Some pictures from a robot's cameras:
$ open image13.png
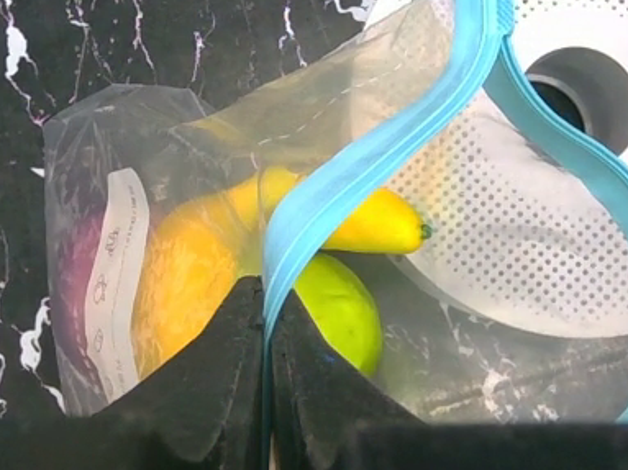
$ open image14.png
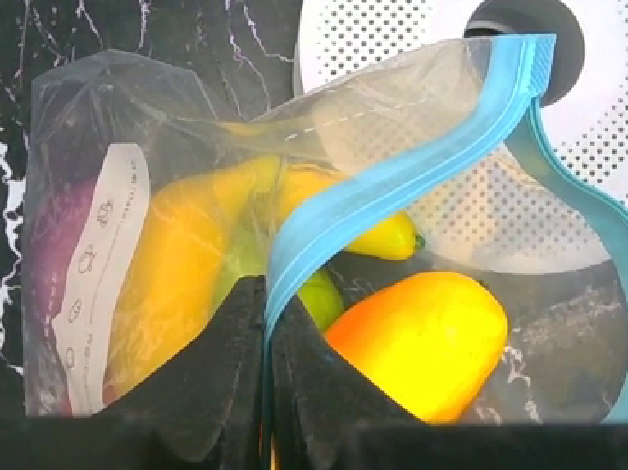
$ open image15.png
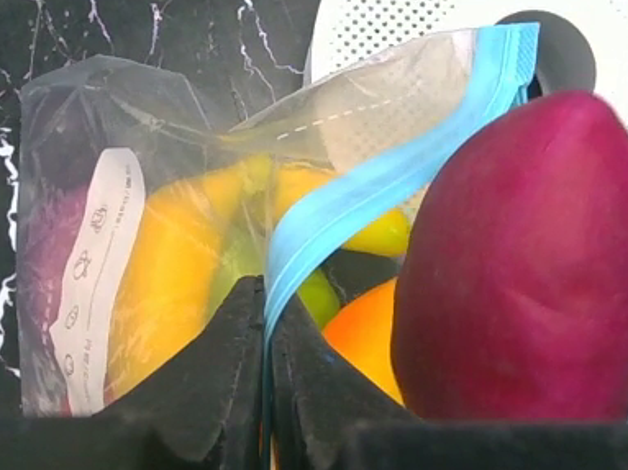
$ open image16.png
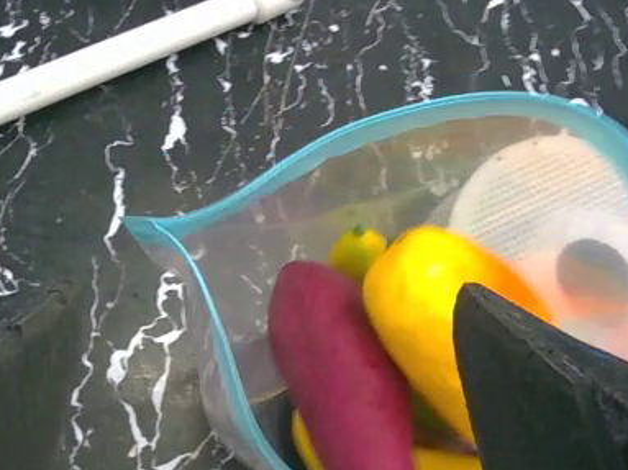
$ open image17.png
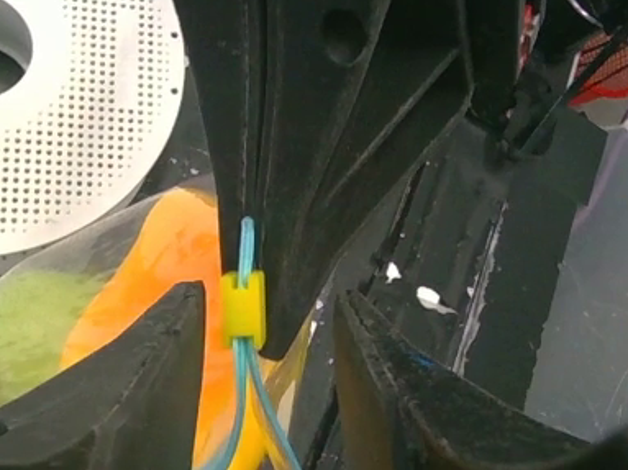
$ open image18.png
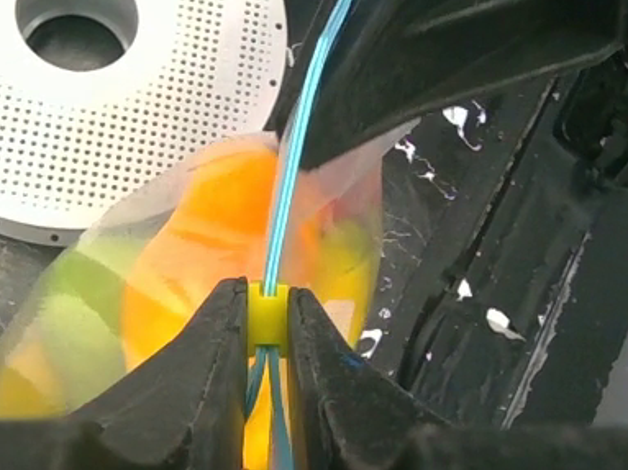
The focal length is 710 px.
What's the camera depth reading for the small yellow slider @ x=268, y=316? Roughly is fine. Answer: 5 inches
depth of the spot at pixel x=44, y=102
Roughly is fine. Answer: 12 inches
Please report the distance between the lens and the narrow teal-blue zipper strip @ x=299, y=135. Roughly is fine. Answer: 6 inches
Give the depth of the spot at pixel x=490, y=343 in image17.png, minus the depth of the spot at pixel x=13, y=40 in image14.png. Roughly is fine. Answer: 4 inches
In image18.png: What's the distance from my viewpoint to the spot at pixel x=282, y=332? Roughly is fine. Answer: 5 inches
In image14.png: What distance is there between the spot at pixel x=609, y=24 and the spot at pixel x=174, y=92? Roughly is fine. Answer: 8 inches
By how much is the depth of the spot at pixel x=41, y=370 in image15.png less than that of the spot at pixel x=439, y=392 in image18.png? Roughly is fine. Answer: 3 inches
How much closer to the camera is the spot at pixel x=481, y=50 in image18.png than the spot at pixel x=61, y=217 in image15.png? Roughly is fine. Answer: 8 inches
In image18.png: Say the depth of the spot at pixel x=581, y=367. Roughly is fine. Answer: 18 inches
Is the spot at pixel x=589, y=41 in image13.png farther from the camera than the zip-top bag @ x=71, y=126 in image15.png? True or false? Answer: false
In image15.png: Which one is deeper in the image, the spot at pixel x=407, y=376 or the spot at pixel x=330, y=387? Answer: the spot at pixel x=407, y=376
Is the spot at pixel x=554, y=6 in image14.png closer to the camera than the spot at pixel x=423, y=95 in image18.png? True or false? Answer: false
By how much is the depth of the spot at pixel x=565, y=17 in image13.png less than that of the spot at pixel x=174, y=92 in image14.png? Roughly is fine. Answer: 2 inches
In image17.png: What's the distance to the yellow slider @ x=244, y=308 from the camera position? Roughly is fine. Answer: 6 inches
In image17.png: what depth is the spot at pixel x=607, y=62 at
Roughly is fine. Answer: 21 inches
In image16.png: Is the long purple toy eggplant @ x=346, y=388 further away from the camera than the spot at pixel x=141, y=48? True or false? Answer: false
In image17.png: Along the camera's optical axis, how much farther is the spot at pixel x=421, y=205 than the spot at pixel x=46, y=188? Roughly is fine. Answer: 6 inches
